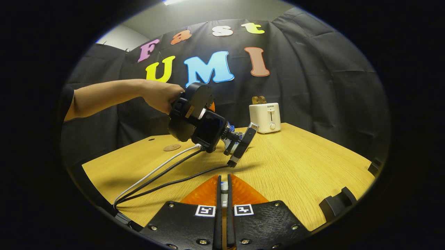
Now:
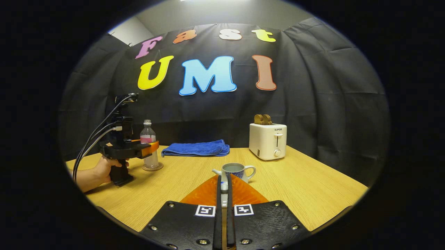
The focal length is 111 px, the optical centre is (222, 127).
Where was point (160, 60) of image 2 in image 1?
[163, 61]
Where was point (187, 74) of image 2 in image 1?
[190, 70]
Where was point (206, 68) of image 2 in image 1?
[206, 63]
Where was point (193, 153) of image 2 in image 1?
hidden
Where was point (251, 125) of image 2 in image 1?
[250, 106]
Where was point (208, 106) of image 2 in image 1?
[212, 95]
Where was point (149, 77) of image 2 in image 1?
[156, 77]
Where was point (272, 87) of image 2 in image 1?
[265, 73]
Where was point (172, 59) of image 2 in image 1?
[174, 58]
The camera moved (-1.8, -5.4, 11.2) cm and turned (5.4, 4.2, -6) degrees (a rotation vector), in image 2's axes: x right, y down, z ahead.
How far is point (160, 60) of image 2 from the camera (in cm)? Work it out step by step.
Match in image 1: (163, 61)
Lens distortion: too large to triangulate
Estimated depth ≈ 58.7 cm
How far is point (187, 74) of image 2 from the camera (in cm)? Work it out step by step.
Match in image 1: (190, 70)
Lens distortion: too large to triangulate
Estimated depth ≈ 60.6 cm
